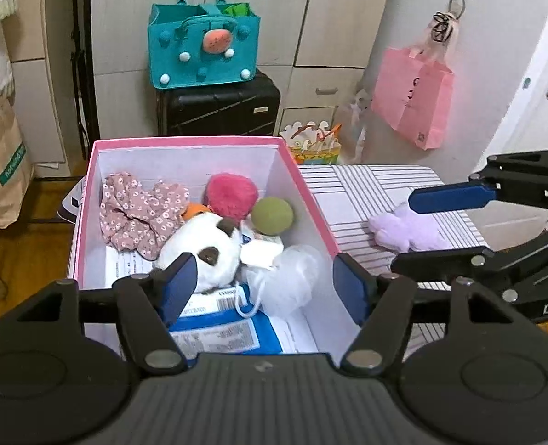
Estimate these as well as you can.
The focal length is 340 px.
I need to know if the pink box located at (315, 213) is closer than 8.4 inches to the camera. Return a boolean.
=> false
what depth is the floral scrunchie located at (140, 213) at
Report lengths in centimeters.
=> 33.3 centimeters
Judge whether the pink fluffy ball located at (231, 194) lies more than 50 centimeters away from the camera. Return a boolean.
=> false
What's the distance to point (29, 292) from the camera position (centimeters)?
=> 89.0 centimeters
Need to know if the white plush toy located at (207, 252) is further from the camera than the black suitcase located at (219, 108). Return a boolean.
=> false
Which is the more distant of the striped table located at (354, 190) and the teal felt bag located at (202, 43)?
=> the teal felt bag
